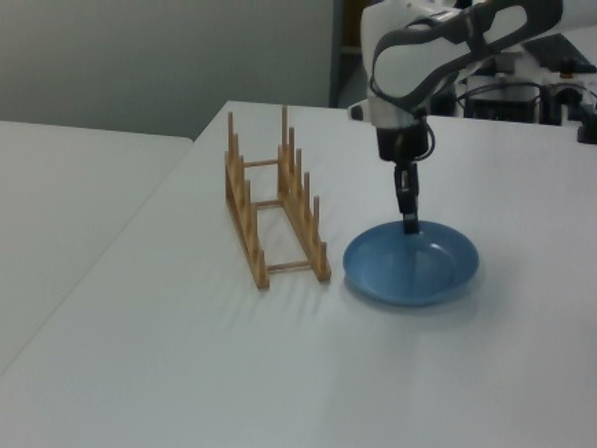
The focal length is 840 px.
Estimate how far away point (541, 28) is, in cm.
97.7
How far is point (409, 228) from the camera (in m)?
1.341
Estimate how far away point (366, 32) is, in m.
1.205
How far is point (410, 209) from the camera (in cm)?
130.7
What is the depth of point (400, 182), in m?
1.286
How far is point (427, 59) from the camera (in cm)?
106.8
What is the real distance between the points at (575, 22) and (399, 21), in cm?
26.3
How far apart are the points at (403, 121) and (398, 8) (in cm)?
15.8
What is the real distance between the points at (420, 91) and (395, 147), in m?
0.171
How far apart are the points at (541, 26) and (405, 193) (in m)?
0.337
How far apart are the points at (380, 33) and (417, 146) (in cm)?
17.7
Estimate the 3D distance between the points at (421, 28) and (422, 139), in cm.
20.1
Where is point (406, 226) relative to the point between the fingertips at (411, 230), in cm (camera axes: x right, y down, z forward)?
-1.2, -0.5, -1.1
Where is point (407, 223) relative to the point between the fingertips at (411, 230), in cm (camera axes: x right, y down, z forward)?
-1.2, -0.9, -2.1
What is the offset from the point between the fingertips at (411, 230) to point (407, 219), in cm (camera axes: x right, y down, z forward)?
-1.3, -1.5, -2.4
